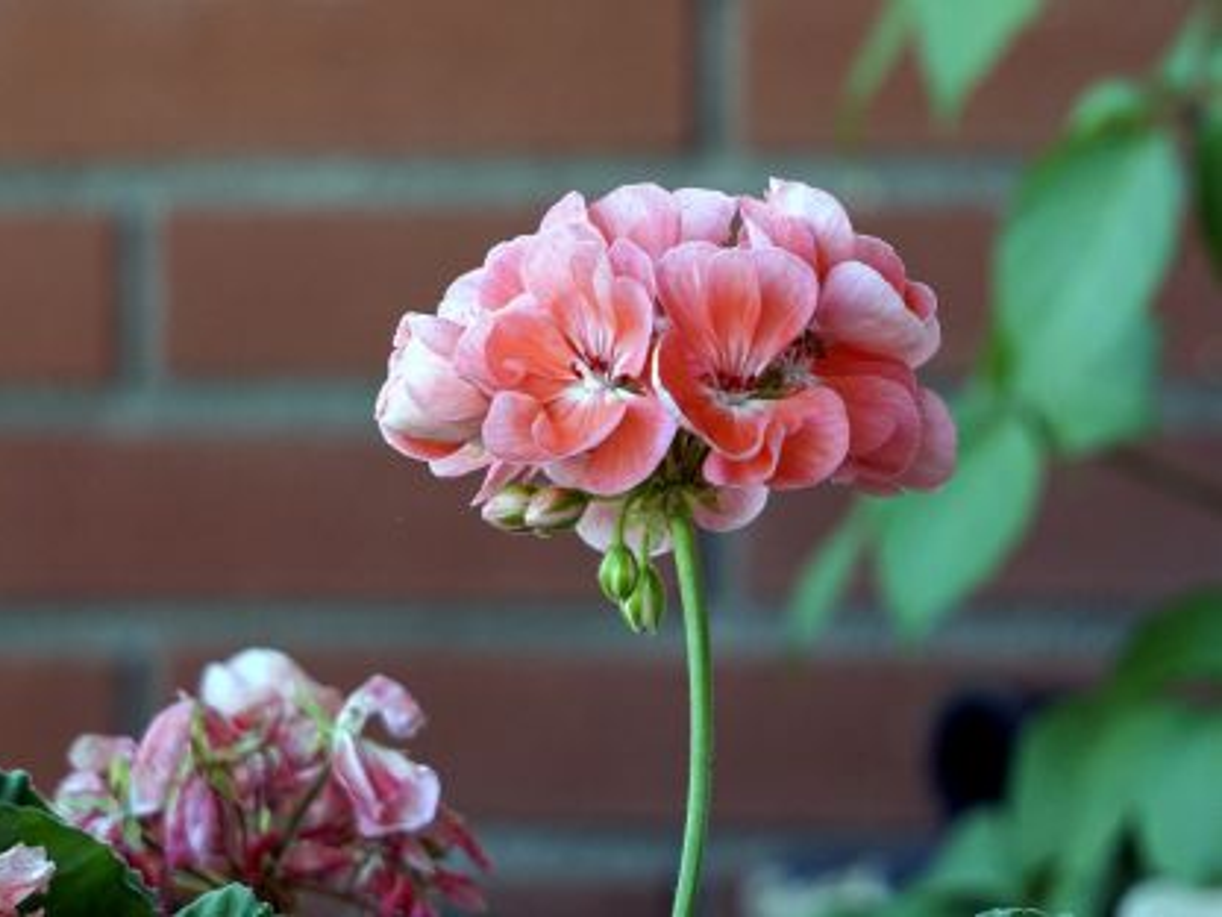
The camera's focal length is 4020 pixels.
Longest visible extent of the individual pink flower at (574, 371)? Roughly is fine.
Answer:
Roughly 4 centimeters
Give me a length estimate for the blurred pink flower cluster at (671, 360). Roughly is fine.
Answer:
Roughly 9 centimeters
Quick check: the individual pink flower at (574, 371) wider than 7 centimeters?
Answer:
No
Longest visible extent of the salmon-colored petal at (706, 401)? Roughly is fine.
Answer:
Roughly 2 centimeters
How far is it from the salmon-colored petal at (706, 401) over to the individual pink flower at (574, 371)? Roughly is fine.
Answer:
Roughly 2 centimeters
